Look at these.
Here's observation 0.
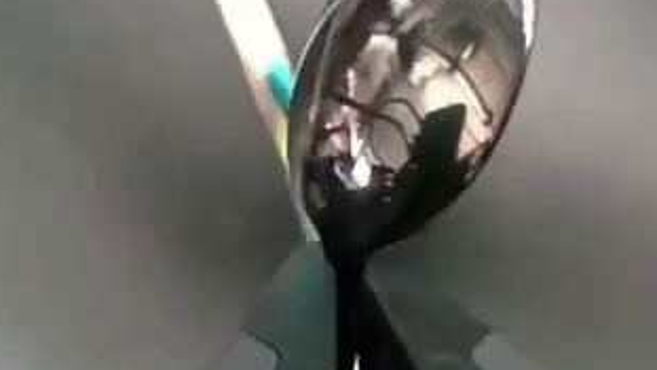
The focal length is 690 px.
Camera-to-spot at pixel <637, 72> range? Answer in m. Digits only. 0.147
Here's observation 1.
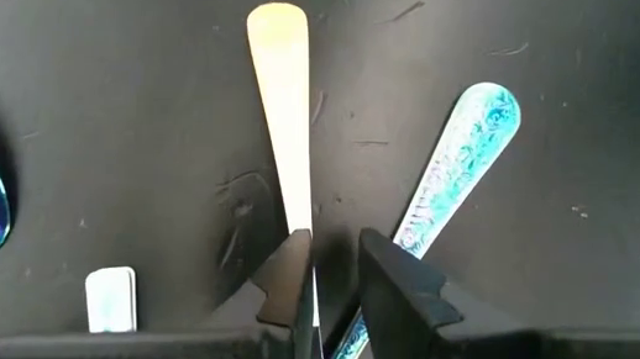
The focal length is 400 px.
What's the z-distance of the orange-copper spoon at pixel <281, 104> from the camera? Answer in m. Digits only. 0.118
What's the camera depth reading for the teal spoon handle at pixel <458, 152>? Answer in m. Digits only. 0.124
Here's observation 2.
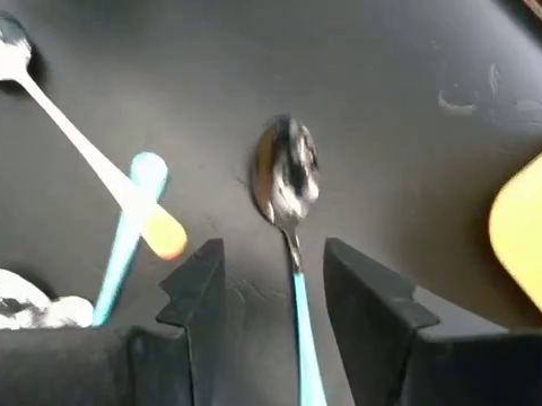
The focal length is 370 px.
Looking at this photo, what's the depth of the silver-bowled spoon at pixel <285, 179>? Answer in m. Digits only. 0.183
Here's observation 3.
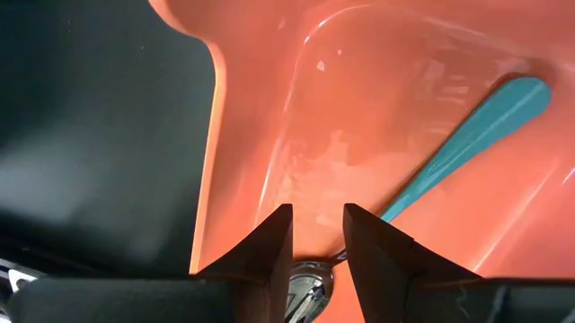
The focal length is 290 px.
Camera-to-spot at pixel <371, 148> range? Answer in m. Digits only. 0.128
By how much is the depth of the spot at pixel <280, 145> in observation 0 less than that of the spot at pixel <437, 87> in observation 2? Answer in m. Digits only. 0.067
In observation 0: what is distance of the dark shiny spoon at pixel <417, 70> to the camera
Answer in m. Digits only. 0.094
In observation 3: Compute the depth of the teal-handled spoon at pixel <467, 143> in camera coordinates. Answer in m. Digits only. 0.116
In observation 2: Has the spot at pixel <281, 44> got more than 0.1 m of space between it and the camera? Yes
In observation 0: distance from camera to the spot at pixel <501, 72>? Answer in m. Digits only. 0.098
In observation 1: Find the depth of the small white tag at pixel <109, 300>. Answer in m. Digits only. 0.107
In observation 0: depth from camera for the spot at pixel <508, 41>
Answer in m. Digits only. 0.099
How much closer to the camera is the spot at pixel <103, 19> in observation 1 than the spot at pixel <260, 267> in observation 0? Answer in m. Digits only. 0.043
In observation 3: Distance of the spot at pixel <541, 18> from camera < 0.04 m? No
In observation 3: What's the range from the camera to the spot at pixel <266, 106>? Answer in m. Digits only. 0.125
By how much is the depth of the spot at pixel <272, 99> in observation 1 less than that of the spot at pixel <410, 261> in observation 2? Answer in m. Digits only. 0.081
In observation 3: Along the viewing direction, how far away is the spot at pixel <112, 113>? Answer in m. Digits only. 0.146
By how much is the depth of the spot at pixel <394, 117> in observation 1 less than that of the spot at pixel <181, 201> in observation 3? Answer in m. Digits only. 0.041
